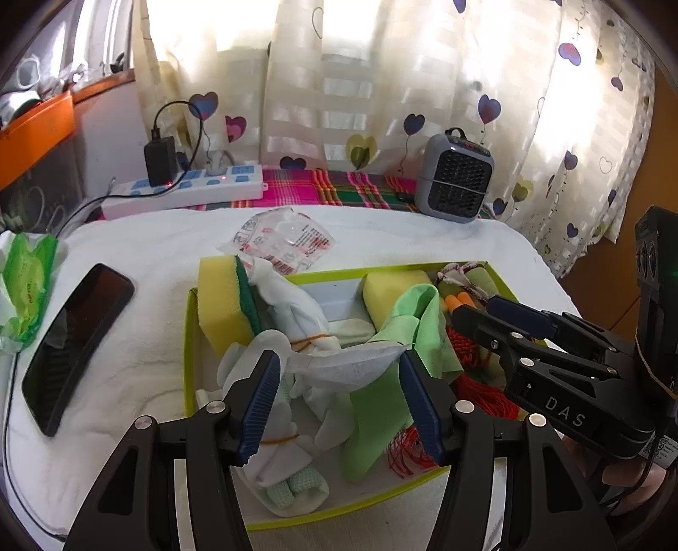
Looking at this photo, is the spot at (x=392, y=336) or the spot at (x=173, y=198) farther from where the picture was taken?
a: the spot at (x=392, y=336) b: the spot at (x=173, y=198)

b: the spot at (x=173, y=198)

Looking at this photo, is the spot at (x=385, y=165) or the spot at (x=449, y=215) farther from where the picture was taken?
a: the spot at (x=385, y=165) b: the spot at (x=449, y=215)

a: the spot at (x=385, y=165)

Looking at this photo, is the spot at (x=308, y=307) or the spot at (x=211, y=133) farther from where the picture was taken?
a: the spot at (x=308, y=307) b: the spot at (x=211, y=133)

b: the spot at (x=211, y=133)

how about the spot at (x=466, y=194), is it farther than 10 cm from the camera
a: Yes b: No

a: Yes

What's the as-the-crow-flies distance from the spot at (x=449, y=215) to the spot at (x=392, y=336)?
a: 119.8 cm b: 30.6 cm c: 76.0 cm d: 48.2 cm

b: 30.6 cm

